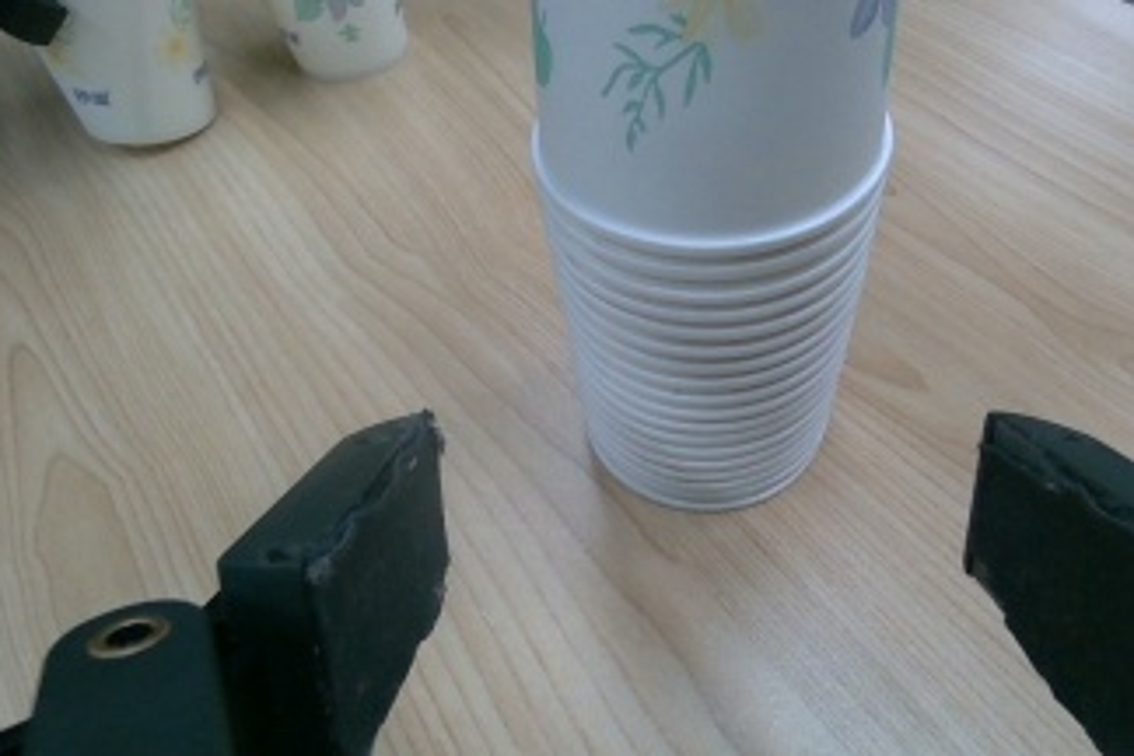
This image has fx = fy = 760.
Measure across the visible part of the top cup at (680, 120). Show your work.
Physical span: about 6.0 cm
Edges: (540, 120), (883, 120)
Span in pixels = 883 - 540 = 343 px
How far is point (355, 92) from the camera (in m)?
0.34
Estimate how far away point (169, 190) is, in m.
0.31
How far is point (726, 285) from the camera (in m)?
0.14
